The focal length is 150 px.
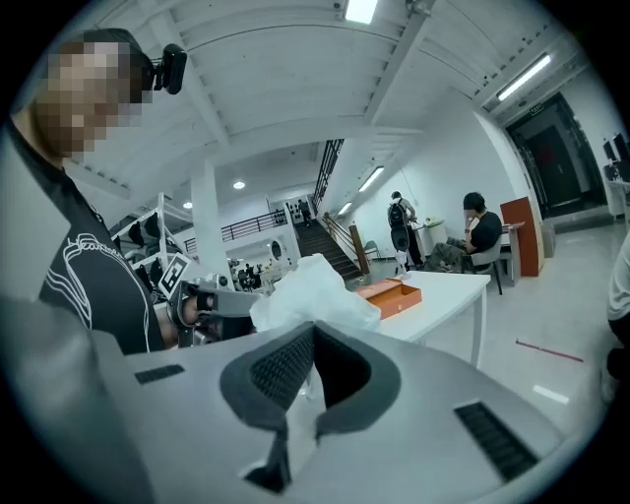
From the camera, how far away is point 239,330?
191mm

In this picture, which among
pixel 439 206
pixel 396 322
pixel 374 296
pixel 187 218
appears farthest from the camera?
pixel 439 206

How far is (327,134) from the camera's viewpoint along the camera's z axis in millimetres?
1719

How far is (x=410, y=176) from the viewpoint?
2673mm

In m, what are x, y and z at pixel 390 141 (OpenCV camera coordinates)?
(1.538, -2.201, 2.456)

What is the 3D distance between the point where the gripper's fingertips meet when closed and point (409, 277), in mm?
976

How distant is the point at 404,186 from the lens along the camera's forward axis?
2968 mm

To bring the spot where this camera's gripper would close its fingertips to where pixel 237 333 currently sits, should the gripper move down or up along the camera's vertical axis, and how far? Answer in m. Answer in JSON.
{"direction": "down", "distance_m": 0.074}

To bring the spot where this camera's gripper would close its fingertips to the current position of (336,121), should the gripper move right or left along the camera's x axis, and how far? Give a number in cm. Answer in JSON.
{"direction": "right", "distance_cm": 30.0}

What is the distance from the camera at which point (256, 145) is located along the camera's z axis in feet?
5.045

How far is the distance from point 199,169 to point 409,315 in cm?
233.7

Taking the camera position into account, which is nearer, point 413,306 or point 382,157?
point 413,306

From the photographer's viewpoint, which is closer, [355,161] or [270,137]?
[270,137]

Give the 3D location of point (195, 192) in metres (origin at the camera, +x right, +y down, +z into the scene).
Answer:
(-1.387, -0.653, 1.386)

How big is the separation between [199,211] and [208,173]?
1.712ft

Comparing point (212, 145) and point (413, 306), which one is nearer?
point (413, 306)

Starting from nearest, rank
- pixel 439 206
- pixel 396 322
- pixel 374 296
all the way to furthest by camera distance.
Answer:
pixel 396 322
pixel 374 296
pixel 439 206

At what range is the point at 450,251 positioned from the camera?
1.350 meters

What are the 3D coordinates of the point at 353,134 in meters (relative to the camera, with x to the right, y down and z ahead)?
(0.572, -1.688, 1.836)

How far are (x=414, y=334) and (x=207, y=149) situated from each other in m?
2.535

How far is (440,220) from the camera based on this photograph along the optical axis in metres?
2.266

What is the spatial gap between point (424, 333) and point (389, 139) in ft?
11.075

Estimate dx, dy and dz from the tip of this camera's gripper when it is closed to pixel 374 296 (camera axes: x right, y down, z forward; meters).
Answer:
(0.277, 0.166, 0.525)

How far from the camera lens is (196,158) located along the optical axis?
1420 mm

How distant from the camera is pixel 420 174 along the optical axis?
2.407 metres

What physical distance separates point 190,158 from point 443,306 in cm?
268.9

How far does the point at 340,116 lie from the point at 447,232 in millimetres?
2644
